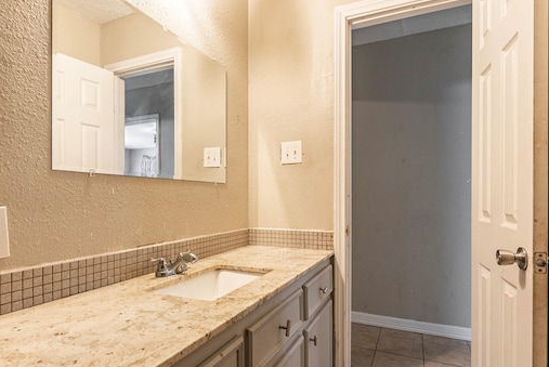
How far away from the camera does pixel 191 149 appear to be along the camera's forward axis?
61.9 inches

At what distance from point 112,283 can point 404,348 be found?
85.3 inches

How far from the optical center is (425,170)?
8.99ft

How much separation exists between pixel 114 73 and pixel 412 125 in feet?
7.65

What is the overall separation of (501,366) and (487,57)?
1135 mm

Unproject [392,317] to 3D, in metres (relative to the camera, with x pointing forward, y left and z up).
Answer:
(2.78, -0.97, -1.12)

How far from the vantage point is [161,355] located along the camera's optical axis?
1.93 feet

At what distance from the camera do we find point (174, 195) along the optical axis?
1436mm

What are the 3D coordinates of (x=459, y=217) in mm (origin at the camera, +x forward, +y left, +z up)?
(2629, -1409, -262)

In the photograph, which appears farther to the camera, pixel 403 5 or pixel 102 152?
pixel 403 5

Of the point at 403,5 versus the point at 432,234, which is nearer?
the point at 403,5

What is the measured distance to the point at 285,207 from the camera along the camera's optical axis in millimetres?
1935

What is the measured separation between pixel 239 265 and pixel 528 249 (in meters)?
0.99

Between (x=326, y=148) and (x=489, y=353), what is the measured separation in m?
1.14

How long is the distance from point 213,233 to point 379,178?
5.62 feet

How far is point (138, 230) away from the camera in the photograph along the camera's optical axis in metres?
1.23

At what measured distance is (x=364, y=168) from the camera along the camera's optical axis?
9.59ft

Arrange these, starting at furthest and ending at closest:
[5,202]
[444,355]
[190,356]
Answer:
[444,355] → [5,202] → [190,356]

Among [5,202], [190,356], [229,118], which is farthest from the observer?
[229,118]

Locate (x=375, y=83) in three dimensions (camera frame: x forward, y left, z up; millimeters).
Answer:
(2928, -846, 841)

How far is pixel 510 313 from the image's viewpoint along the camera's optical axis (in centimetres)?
112

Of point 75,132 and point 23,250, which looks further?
point 75,132

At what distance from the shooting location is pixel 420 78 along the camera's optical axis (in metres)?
2.79
